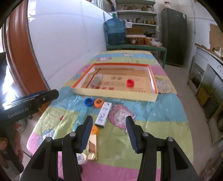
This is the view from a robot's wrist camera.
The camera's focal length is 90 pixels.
Query: 1.5 centimeters of clearance, enough for the white printed rectangular carton at (103, 114)? Answer in JSON.
Result: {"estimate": false}
Query: depth of the shallow orange-rimmed cardboard tray at (154, 85)
(Unit: cm) Answer in JSON.
Result: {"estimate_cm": 27.4}
